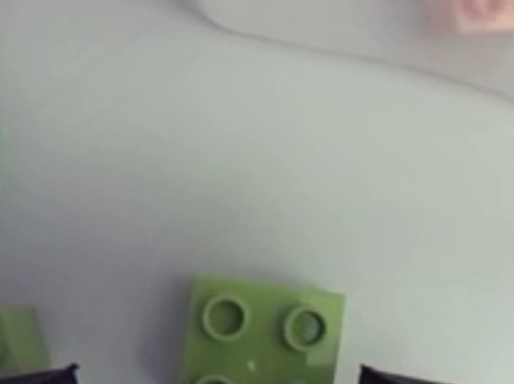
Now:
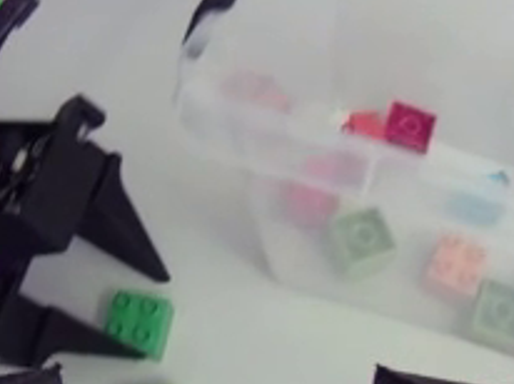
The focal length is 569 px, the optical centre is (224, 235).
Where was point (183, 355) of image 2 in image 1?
[20, 221]
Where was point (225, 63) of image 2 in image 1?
out of view
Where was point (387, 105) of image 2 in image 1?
out of view
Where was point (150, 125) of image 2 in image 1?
out of view
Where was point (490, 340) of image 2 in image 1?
out of view
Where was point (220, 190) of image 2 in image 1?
out of view
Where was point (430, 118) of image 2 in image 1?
out of view
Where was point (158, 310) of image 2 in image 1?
out of view
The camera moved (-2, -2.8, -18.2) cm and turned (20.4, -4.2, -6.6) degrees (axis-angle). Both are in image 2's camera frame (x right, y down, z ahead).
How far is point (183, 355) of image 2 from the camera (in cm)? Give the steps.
Same point in image 1: (20, 221)
Lens distortion: too large to triangulate
Depth by eye ≈ 31.7 cm
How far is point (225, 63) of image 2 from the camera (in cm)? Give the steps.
Same point in image 1: out of view, so can't triangulate
Depth by eye ≈ 19.8 cm
